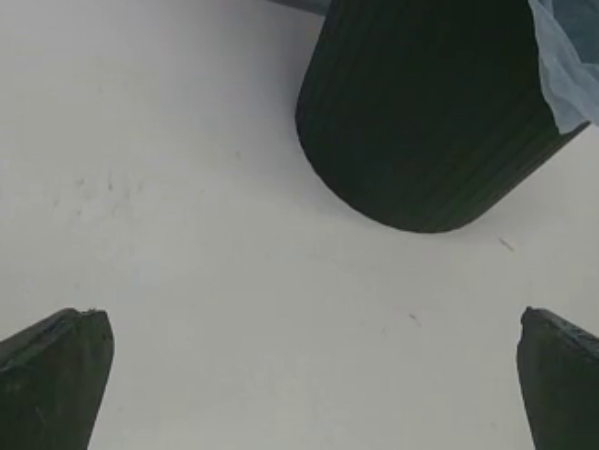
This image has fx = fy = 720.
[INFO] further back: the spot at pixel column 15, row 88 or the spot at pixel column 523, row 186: spot at pixel column 523, row 186
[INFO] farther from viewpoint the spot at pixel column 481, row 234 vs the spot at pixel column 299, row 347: spot at pixel column 481, row 234
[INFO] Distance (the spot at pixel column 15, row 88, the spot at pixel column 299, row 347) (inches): 10.6
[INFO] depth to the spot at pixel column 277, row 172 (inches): 21.2
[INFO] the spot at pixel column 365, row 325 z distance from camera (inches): 19.3
